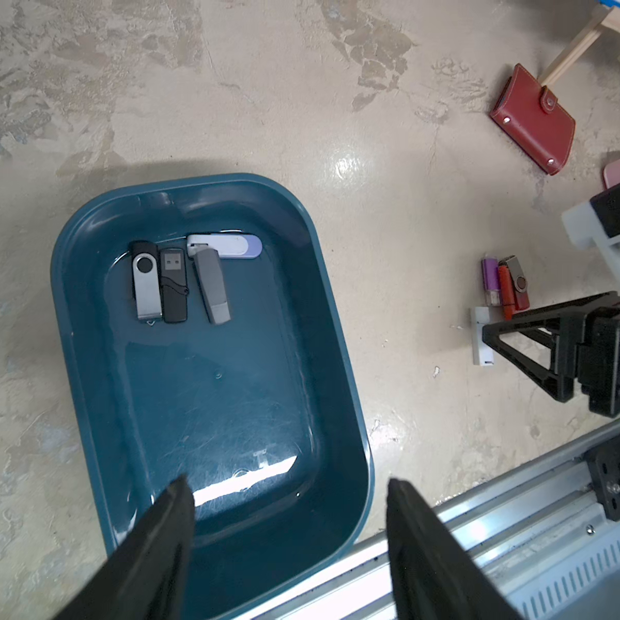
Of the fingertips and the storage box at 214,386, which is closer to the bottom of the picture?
the fingertips
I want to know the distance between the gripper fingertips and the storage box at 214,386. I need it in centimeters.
18.5cm
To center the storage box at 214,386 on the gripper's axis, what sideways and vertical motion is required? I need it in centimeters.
6.3cm to the left and 8.8cm down
